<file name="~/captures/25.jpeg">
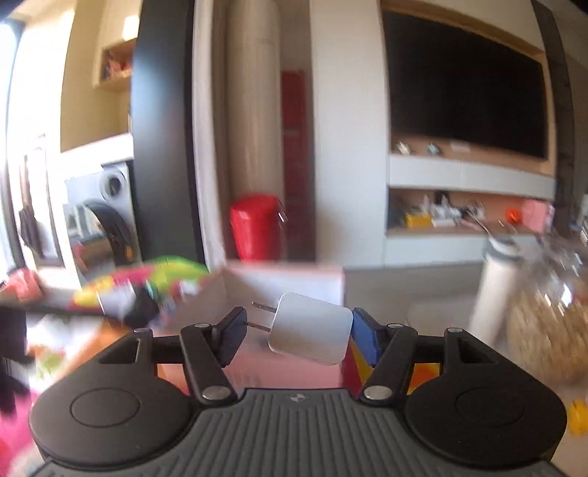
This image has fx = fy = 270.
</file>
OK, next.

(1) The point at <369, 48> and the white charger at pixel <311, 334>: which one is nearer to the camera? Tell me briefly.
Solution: Closer: the white charger at pixel <311, 334>
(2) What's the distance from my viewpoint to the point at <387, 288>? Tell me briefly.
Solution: Approximately 159.9 centimetres.
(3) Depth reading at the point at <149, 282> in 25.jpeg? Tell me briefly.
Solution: 50.4 centimetres or so.
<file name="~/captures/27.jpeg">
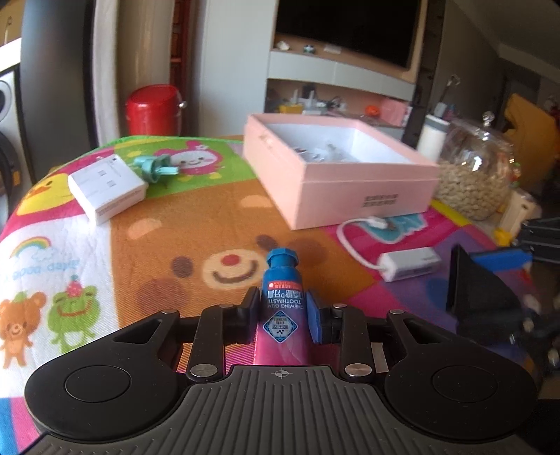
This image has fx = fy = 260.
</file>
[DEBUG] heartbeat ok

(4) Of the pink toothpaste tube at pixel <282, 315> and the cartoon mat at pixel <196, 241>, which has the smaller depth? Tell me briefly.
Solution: The pink toothpaste tube, by the look of it.
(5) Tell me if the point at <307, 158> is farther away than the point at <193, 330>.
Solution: Yes.
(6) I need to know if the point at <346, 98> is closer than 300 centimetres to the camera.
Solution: Yes.
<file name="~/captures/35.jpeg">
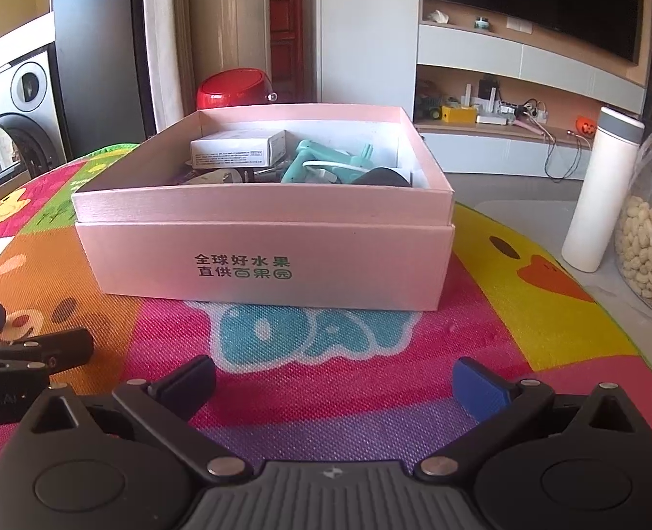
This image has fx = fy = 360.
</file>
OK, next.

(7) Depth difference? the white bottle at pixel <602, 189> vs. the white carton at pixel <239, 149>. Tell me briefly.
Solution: Looks like 8.6 centimetres.
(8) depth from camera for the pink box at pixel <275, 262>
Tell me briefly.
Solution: Around 16.8 centimetres.
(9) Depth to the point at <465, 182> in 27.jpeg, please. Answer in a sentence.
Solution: It's about 55.1 centimetres away.
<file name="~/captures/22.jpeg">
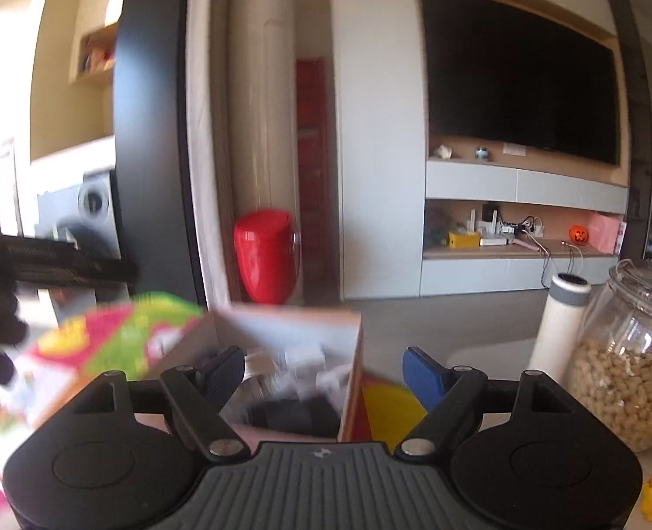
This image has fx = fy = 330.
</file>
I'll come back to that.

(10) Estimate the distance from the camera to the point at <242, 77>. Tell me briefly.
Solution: Maybe 125.1 centimetres.
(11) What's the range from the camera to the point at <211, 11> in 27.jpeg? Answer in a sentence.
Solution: The camera is 109.7 centimetres from the point at <211, 11> in 27.jpeg.
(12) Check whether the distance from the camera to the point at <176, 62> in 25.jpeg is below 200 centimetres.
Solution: Yes.
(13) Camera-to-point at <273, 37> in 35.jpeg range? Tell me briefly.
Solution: Looks like 149.0 centimetres.
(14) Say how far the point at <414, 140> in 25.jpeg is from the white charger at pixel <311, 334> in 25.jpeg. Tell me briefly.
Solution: ~187.8 centimetres
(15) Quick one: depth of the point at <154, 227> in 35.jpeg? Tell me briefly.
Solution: Roughly 16.0 centimetres.
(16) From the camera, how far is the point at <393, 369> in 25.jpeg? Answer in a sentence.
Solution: It's 6.6 centimetres away.
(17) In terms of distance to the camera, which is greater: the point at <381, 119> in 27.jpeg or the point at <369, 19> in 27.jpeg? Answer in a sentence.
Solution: The point at <381, 119> in 27.jpeg is farther.
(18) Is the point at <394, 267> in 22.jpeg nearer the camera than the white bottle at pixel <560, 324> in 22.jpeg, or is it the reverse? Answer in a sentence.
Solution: Pretty sure it's the white bottle at pixel <560, 324> in 22.jpeg.
